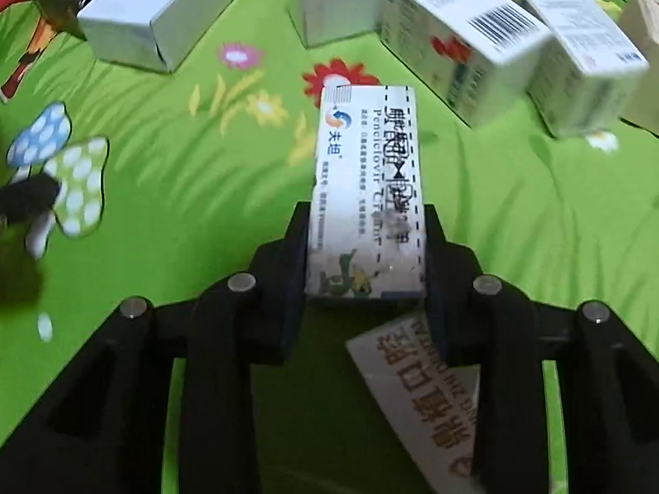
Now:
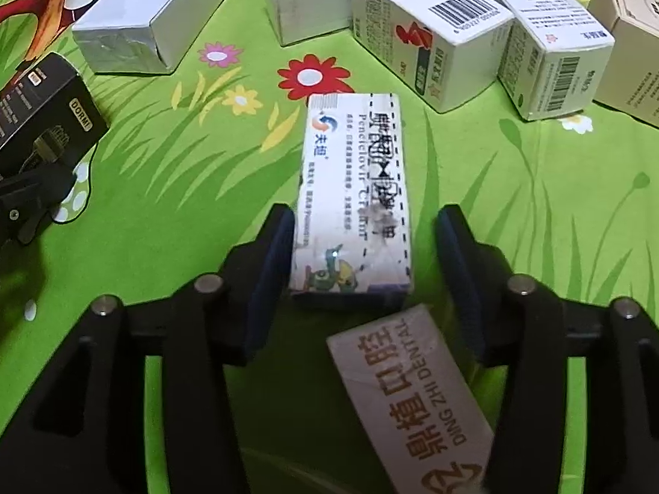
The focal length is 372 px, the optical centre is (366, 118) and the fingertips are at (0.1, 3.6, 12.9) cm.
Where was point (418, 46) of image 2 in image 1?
[455, 60]
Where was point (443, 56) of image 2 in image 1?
[482, 73]
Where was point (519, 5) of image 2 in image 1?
[555, 21]
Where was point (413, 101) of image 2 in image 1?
[443, 113]
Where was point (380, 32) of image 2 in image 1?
[412, 41]
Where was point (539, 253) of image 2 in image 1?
[566, 275]
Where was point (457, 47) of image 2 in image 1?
[497, 65]
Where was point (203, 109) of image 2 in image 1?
[224, 115]
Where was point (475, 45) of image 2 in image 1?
[514, 63]
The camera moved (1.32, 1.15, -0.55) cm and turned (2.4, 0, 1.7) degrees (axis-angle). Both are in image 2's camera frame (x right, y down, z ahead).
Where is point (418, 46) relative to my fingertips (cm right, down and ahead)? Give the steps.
In image 1: (455, 60)
Lens distortion: small
Corrected for the turn = (455, 60) rotated by (-2.4, 0, -1.7) degrees = (453, 73)
Parallax in x = 453 - 418 = 35 px
Pixels from centre = 453 - 366 = 87 px
Depth = (focal length × move right - pixels from centre × move ahead) / parallax = (372 × 1.32 - 87 × (-0.55)) / 35 = (491.04 - (-47.85)) / 35 = 538.89 / 35 = 15.4 cm
Right of the camera = (x - centre x) × depth / focal length = (418 - 366) × 15.4 / 372 = 2.2 cm
Down from the camera = (y - centre y) × depth / focal length = (46 - 118) × 15.4 / 372 = -3.0 cm
From the fingertips = (right, down, depth) - fingertips = (2.2, -3.0, 15.4) - (0.1, 3.6, 12.9) = (2.1, -6.6, 2.5) cm
Is that point where the fingertips would close? no
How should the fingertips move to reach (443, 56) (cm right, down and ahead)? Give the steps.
In image 1: (482, 73)
Lens distortion: too large to triangulate
Estimated depth ≈ 13.9 cm
Right of the camera = (x - centre x) × depth / focal length = (443 - 366) × 13.9 / 372 = 2.9 cm
Down from the camera = (y - centre y) × depth / focal length = (56 - 118) × 13.9 / 372 = -2.3 cm
From the fingertips = (right, down, depth) - fingertips = (2.9, -2.3, 13.9) - (0.1, 3.6, 12.9) = (2.8, -5.9, 1.0) cm
Is that point where the fingertips would close? no
